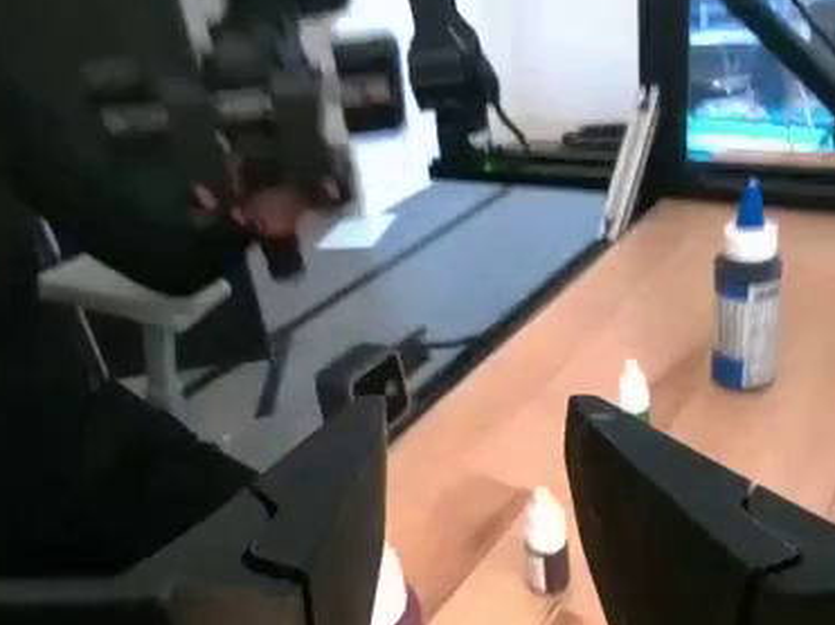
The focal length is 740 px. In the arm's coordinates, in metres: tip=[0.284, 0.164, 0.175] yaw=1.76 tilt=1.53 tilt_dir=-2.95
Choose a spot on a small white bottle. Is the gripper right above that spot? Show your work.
Small white bottle: pixel (548, 540)
Spot straight below the gripper: below the image
Gap right in the image ≈ 0.023 m
Gap up in the image ≈ 0.147 m
Image right, in the arm's axes = (cos(yaw), sin(yaw)) = (cos(1.76), sin(1.76)) = (-0.188, 0.982)
Image up, in the arm's axes = (-sin(yaw), cos(yaw)) = (-0.982, -0.188)
Move = gap right * image right + gap up * image up = 0.023 * (-0.188, 0.982) + 0.147 * (-0.982, -0.188) = (-0.149, -0.005) m
Goal = tip + move = (0.284, 0.164) + (-0.149, -0.005) = (0.135, 0.159) m
Distance to move = sqrt((-0.149)^2 + (-0.005)^2) = 0.149 m
Lined up (within 0.02 m)? 0.149 >= 0.02, so no
